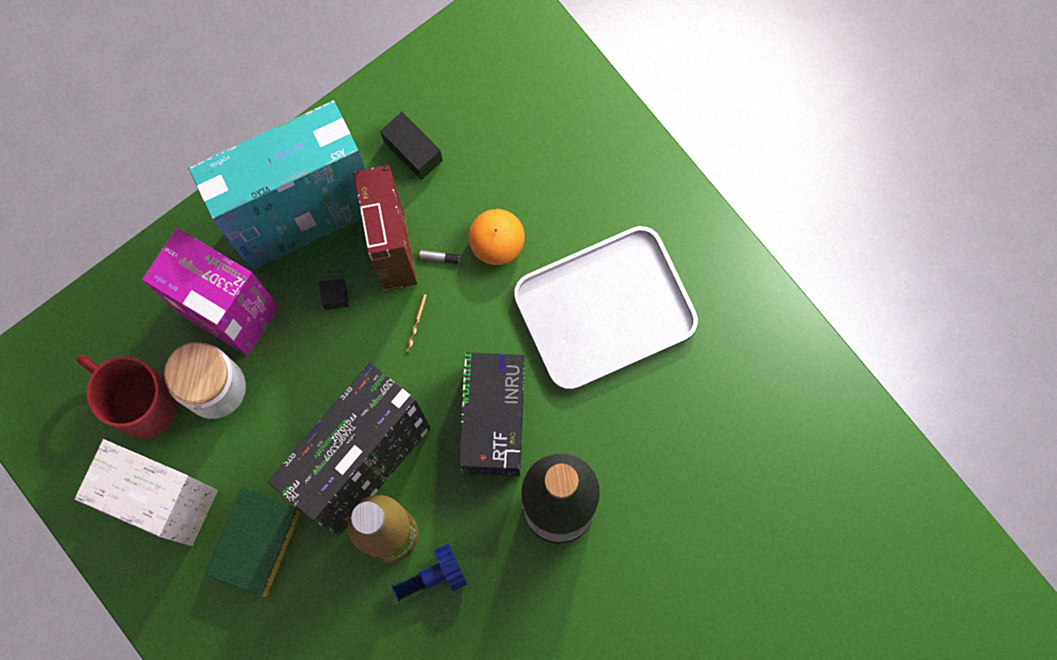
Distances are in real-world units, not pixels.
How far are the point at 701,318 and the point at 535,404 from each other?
0.208m

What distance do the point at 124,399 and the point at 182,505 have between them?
19.4cm

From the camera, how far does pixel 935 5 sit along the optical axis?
277.3 centimetres

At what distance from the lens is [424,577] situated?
1694 mm

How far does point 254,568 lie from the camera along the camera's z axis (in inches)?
66.79

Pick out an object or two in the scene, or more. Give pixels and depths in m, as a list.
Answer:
- tray (605, 308): 1.779 m
- box (352, 450): 1.550 m

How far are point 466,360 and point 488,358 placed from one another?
2.3cm

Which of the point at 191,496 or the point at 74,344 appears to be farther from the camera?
the point at 74,344

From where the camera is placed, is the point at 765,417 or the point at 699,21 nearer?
the point at 765,417

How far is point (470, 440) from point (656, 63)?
125.4 centimetres

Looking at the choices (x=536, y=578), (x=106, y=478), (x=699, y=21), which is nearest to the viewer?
(x=106, y=478)

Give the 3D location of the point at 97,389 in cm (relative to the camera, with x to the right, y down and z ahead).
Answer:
(-45.6, 6.3, 169.8)

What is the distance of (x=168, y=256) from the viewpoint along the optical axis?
162.2cm

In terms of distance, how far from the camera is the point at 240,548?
170.1cm

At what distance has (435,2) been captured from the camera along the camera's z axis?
2785mm

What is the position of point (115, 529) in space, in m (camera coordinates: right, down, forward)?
(-0.447, 0.216, 1.740)

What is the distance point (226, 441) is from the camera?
69.19 inches

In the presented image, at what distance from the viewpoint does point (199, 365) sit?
166.8 cm
